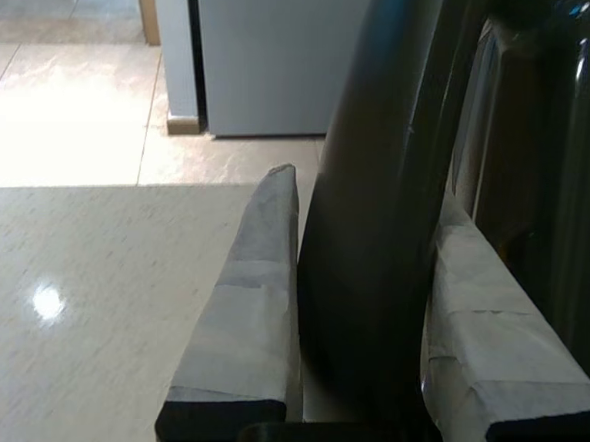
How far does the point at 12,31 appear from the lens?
2.415 m

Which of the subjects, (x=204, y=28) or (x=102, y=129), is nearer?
(x=204, y=28)

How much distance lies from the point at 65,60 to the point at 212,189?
2.179 m

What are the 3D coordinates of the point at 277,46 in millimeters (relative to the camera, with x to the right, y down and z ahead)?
(-56, -538, 1527)

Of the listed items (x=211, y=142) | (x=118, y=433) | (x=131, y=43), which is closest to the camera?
(x=118, y=433)

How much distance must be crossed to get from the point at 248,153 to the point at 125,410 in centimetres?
158.5

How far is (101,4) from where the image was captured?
2667mm

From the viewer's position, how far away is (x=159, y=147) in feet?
6.060

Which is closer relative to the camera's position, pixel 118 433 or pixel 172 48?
pixel 118 433

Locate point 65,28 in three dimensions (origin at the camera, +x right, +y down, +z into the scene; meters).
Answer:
(-1.142, -0.957, 2.471)

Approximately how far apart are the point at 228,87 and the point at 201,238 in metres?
1.372

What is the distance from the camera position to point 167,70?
5.512 ft

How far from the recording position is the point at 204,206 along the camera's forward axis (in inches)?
16.42

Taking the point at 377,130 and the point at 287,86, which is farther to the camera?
the point at 287,86

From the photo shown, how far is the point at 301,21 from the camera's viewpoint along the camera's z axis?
4.734 feet

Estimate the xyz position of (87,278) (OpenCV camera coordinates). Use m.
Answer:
(-0.150, 0.042, 0.363)

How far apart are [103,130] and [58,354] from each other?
1.735 metres

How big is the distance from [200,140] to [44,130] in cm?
58.8

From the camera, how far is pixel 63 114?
77.14 inches

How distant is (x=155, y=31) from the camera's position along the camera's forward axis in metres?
2.299

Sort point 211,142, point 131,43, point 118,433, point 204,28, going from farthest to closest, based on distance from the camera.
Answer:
point 131,43, point 211,142, point 204,28, point 118,433

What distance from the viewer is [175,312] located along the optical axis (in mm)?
348

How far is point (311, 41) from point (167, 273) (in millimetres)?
1279
